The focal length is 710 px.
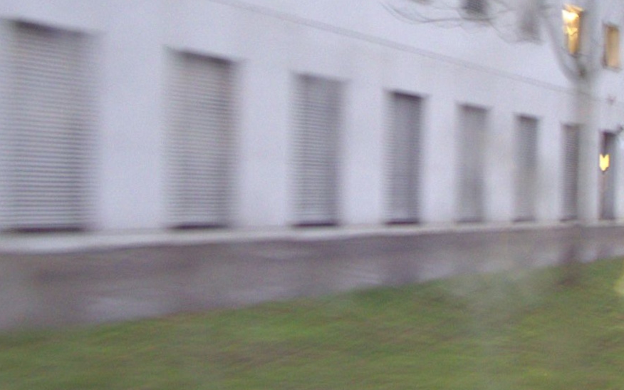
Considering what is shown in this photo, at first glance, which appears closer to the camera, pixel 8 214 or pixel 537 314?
pixel 537 314

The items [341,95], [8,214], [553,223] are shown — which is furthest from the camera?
[553,223]

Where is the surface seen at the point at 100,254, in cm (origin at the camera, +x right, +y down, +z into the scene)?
(-291, 79, 1002)

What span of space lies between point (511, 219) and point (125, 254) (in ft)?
38.6

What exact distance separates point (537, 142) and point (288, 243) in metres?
10.5

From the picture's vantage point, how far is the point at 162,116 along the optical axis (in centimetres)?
1179

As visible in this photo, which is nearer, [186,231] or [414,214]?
[186,231]

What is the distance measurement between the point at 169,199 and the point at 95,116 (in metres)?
1.78

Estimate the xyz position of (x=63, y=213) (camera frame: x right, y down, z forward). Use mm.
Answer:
(-3724, 270, 10956)

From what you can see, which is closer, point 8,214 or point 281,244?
point 8,214

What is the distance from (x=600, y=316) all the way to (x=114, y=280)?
5.04m

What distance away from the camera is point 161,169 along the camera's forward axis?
11797mm

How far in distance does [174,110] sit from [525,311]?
7424 mm

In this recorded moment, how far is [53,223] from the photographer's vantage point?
1082 cm

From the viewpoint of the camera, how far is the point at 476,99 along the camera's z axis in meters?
17.8

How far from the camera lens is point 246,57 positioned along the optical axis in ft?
42.4

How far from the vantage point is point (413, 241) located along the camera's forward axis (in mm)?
13777

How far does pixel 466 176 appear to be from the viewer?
17995 mm

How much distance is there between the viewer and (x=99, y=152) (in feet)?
36.3

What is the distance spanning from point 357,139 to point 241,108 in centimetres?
300

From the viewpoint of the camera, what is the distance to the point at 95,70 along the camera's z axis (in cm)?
1102

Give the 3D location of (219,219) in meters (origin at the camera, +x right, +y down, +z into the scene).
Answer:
(-1.64, 0.42, 12.81)

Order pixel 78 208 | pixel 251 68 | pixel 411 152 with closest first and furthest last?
pixel 78 208, pixel 251 68, pixel 411 152
